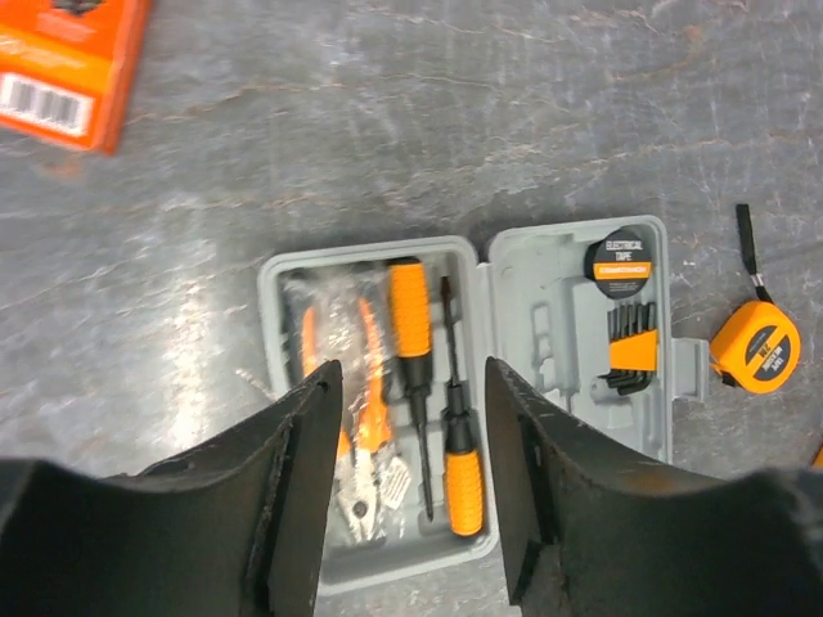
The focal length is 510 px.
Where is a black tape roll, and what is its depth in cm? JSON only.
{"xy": [620, 261], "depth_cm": 31.8}
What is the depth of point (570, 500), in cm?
6.7
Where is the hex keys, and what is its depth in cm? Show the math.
Position in the image: (630, 354)
Edges: (630, 305), (630, 393)
Apparent size = 393 - 305 = 88 px
True size ~ 6.0 cm
Depth = focal length * true size / apparent size = 510 * 6.0 / 88 = 34.8 cm
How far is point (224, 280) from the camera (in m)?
0.280
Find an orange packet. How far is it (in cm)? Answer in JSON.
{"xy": [64, 64], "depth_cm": 22.9}
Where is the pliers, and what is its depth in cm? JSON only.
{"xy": [360, 424], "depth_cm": 28.5}
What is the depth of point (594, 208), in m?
0.330
